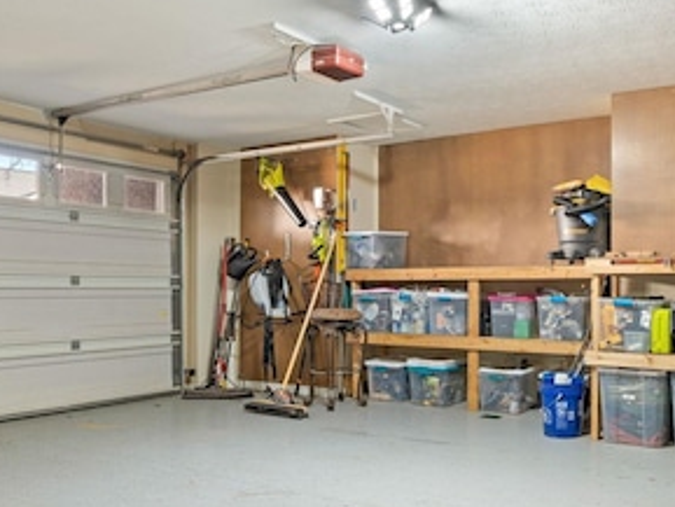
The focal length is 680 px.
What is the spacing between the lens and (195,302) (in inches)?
285

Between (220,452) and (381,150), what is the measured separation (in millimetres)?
3558

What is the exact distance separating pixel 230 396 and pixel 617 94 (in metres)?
4.33

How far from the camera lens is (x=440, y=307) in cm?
584

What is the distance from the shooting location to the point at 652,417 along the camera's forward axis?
13.5ft

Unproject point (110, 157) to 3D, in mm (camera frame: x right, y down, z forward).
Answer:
(-1991, -850, 6552)

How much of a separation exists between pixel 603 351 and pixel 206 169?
4.57 meters

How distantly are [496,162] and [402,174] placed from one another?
1.01 metres

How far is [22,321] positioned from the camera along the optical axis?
5.82 metres

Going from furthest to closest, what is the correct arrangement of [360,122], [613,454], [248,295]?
[248,295]
[360,122]
[613,454]

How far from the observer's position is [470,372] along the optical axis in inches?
223

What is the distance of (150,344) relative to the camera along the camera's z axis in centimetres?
675

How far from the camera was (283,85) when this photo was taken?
197 inches

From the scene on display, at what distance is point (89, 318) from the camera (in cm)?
626

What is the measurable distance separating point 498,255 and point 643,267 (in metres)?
1.76

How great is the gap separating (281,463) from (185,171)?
12.7ft

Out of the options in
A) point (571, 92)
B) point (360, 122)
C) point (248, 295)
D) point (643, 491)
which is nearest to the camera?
point (643, 491)

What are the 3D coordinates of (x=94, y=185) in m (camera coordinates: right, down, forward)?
(-2.10, -0.59, 6.43)

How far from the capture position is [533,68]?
4373mm

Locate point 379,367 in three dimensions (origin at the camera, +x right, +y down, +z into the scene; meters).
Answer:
(0.41, 1.04, 6.14)

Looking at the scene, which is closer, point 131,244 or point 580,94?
point 580,94

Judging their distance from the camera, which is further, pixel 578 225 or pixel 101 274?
pixel 101 274

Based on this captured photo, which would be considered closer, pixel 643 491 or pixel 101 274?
pixel 643 491
